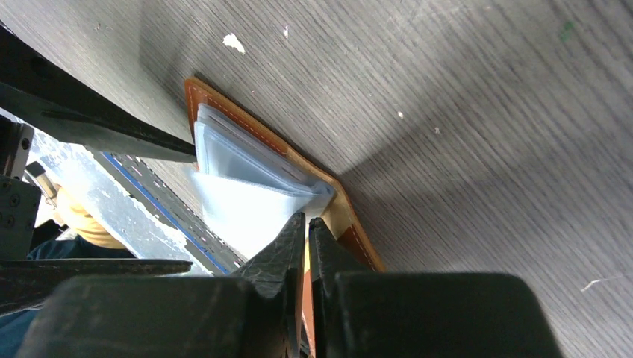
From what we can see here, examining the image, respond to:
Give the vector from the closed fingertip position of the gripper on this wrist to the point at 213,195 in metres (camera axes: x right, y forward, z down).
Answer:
(-0.047, 0.014, -0.012)

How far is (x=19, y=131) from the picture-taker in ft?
0.52

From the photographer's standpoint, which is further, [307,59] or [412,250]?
[412,250]

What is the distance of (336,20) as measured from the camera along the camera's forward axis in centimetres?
9.0

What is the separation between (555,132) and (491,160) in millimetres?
17

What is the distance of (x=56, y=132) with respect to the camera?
149 millimetres

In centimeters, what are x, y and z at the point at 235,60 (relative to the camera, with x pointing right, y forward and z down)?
(-3.0, 12.5, -4.8)

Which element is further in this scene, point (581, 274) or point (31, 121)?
point (31, 121)

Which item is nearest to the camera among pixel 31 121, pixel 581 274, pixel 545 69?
pixel 545 69

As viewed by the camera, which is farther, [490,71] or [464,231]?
[464,231]

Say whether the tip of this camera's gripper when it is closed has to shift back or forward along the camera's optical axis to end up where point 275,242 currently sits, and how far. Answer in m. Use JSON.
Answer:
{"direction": "back", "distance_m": 0.042}

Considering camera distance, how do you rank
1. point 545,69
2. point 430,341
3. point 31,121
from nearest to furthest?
point 430,341
point 545,69
point 31,121

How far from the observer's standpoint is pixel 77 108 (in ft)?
0.43

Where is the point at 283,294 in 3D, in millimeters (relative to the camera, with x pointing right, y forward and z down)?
(-6, 64, 22)

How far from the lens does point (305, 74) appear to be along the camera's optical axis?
0.11m

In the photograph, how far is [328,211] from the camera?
142 mm

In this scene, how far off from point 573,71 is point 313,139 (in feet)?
0.27

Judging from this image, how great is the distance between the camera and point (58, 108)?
0.13 meters

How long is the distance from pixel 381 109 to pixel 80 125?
0.13 m

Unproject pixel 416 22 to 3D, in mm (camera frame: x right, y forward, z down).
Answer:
(25, 78, -39)

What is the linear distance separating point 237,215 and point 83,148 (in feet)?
0.94

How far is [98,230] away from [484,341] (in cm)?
99.1

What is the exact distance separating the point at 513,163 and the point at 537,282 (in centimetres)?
4.9

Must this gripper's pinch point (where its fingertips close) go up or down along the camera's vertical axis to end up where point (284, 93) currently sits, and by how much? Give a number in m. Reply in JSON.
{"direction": "up", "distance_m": 0.052}

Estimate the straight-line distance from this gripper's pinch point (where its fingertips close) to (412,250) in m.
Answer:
0.05

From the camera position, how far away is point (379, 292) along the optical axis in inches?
1.32

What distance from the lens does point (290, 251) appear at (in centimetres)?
9.8
